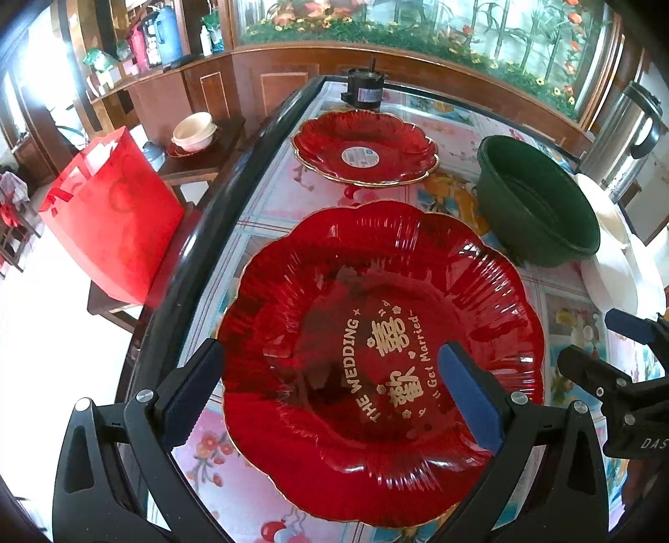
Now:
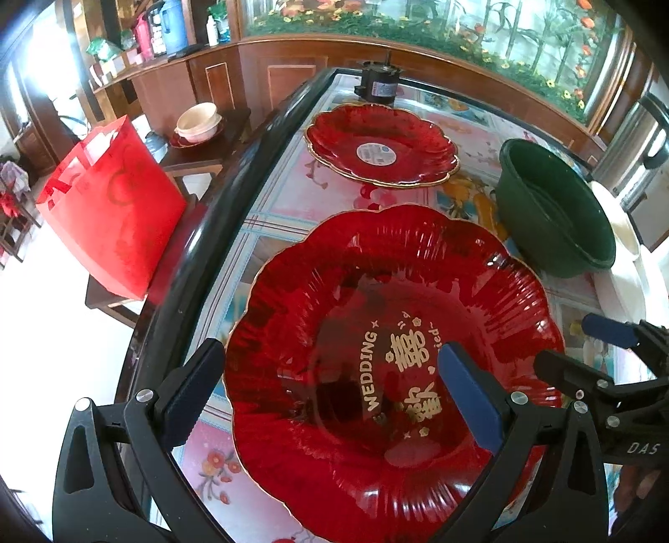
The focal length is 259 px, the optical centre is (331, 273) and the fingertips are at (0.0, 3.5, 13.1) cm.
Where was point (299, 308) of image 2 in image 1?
[285, 297]
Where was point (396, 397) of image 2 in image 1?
[378, 380]
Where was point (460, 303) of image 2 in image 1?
[438, 291]
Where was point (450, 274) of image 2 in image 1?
[426, 264]
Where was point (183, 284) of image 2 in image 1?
[181, 282]
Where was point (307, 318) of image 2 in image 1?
[293, 307]
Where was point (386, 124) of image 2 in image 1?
[370, 128]
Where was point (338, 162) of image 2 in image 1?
[323, 166]
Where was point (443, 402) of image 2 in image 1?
[424, 386]
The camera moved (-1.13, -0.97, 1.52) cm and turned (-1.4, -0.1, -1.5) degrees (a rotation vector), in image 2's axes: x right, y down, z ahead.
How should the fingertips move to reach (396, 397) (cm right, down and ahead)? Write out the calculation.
Match in image 1: (378, 380)
Lens distortion: too large to triangulate
Depth ≈ 14.3 cm
Right of the camera ≈ 4.0 cm
Down from the camera ≈ 7.7 cm
From the fingertips = (right, down, depth) - fingertips = (4.0, 7.7, 14.3) - (0.0, 3.5, 13.1) = (4.0, 4.2, 1.2) cm
Would closing now pinch that exact spot? no
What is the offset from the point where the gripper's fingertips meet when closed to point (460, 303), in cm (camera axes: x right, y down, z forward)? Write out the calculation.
Match in image 1: (438, 291)
Lens distortion: too large to triangulate
Depth ≈ 16.8 cm
Right of the camera ≈ 9.2 cm
Down from the camera ≈ 2.1 cm
From the fingertips = (right, down, depth) - fingertips = (9.2, 2.1, 16.8) - (0.0, 3.5, 13.1) = (9.2, -1.4, 3.7) cm
Would closing now pinch that exact spot? no
